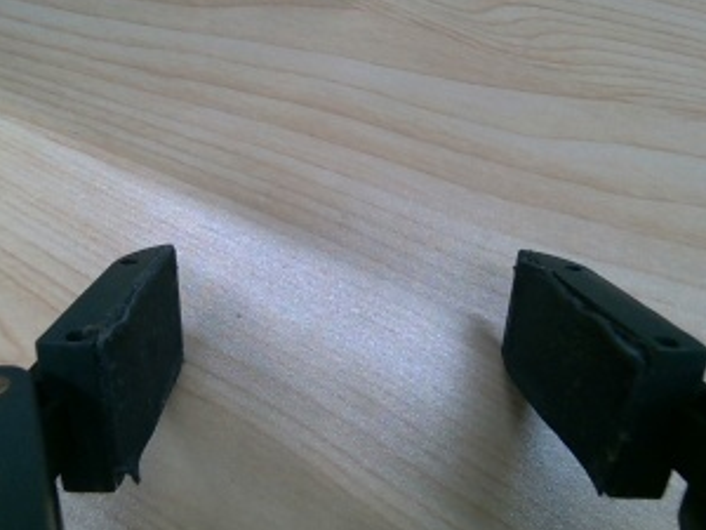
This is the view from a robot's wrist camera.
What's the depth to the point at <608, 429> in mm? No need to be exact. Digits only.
72
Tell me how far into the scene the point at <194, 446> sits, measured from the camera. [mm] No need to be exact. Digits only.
94
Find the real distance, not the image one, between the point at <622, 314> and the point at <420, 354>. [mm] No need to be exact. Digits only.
43
